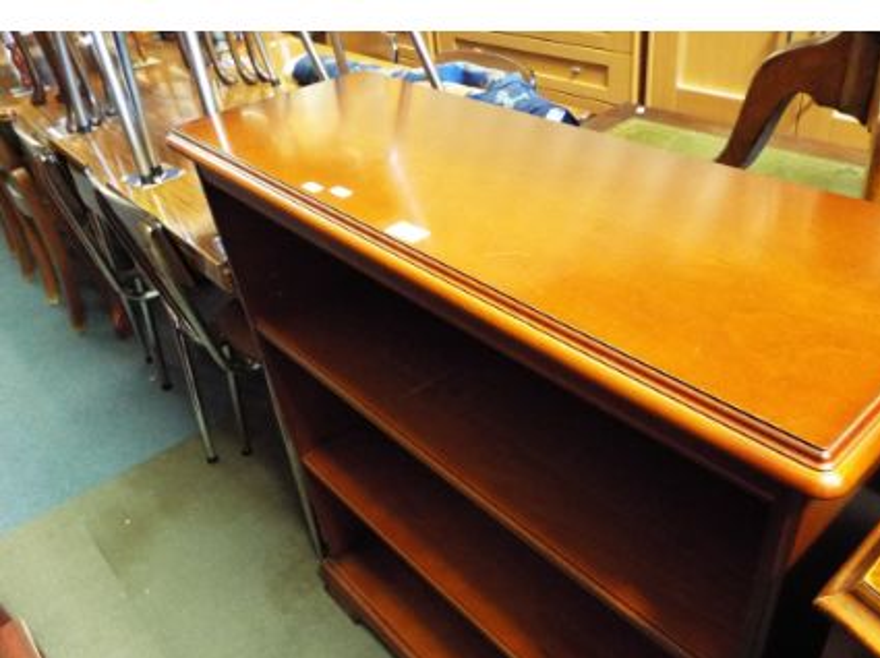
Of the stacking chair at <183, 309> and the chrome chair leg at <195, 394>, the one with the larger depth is the chrome chair leg.
